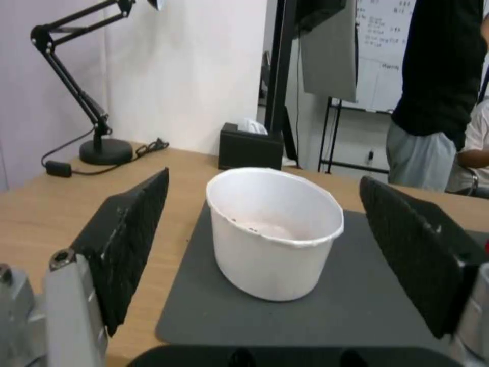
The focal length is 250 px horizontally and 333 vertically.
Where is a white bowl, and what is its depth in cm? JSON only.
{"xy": [277, 223], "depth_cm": 51.1}
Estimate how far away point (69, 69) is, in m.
0.794
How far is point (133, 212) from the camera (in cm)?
9.3
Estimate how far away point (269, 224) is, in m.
0.514
